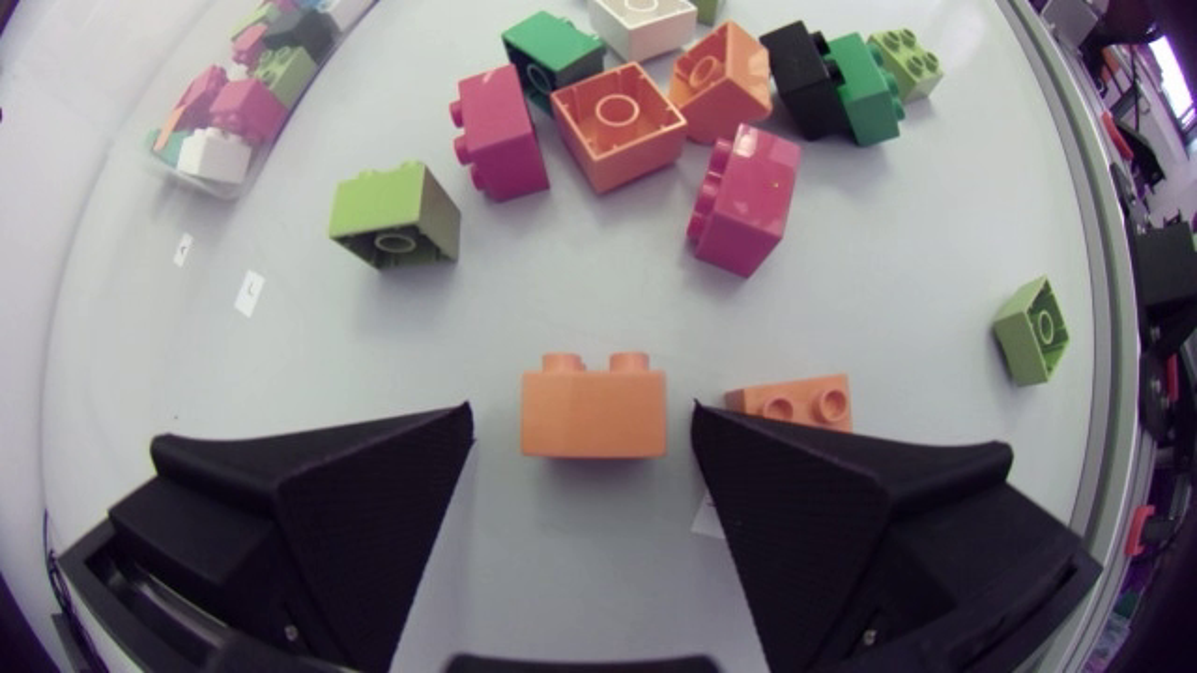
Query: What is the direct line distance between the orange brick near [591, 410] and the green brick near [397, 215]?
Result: approx 7.2 cm
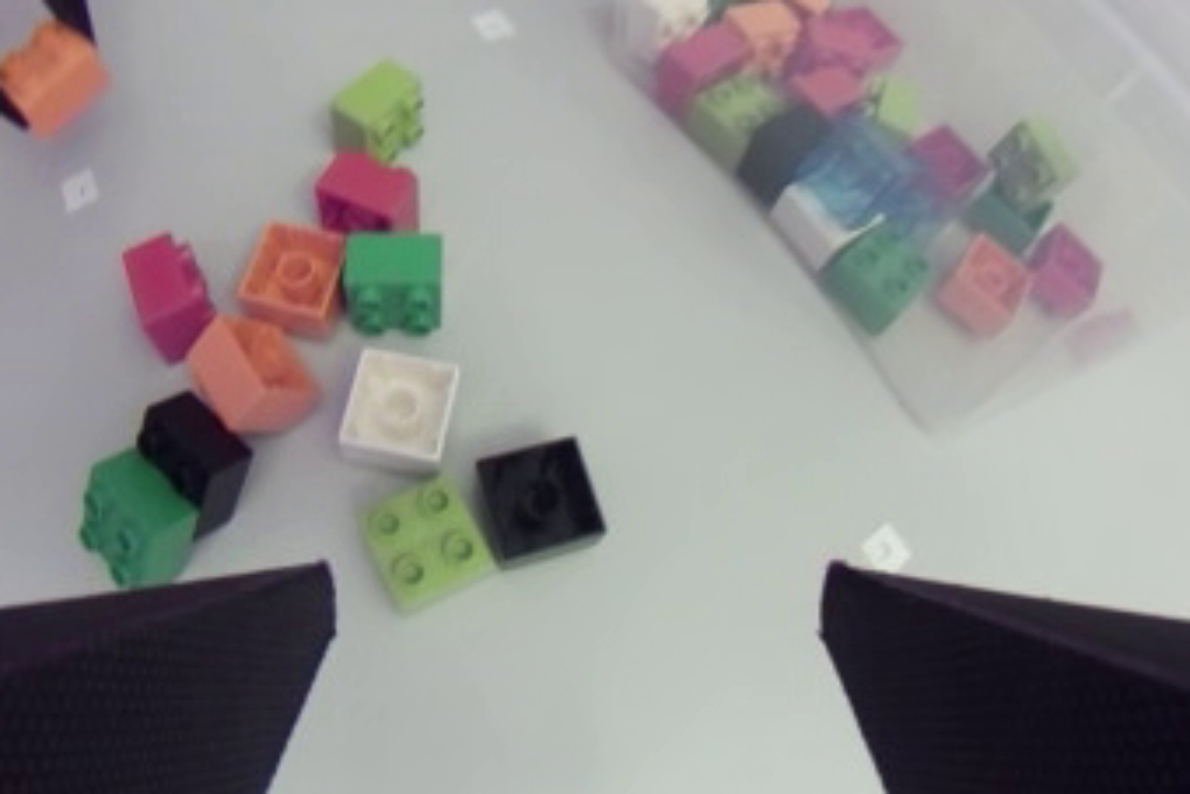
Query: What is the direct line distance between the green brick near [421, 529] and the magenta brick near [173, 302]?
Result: approx 10.9 cm
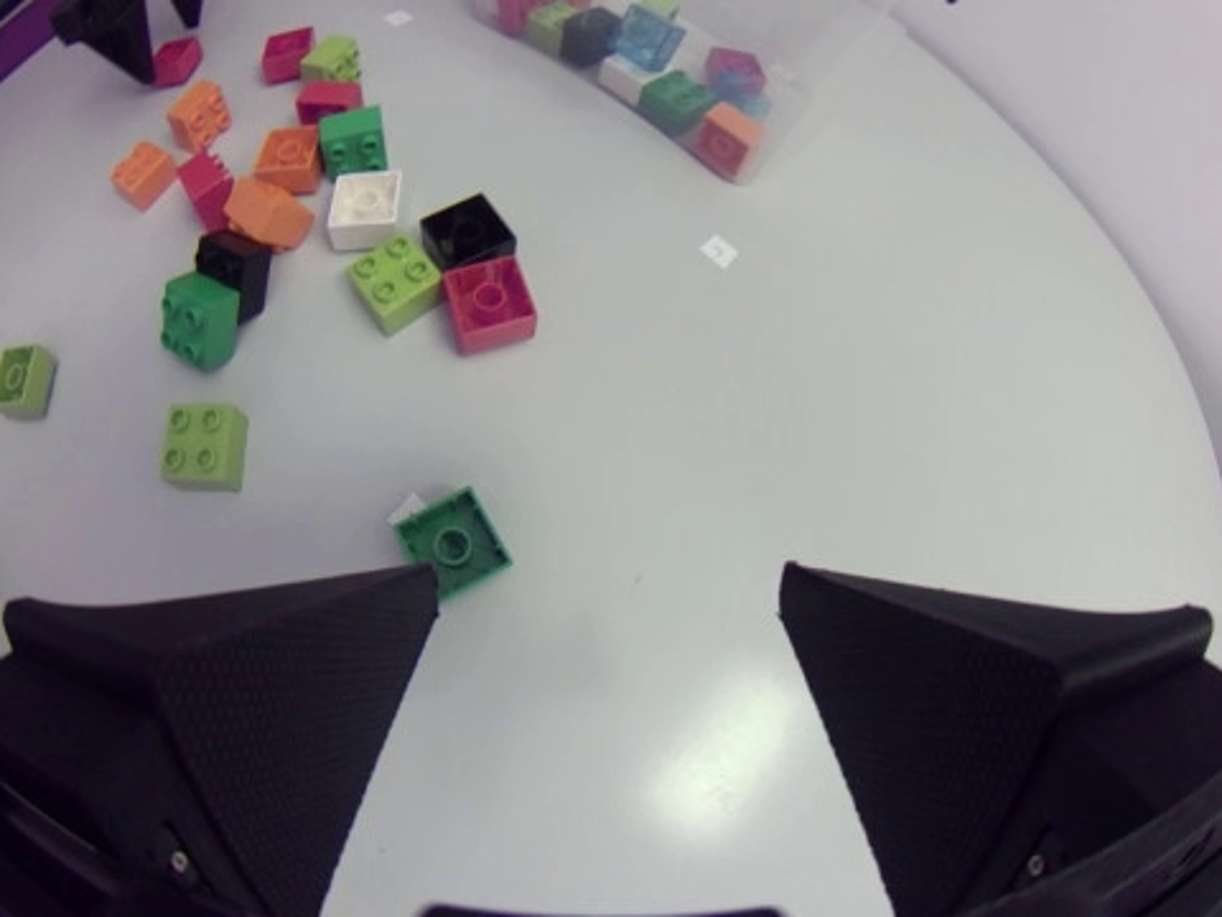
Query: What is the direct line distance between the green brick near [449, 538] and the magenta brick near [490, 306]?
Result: approx 9.8 cm
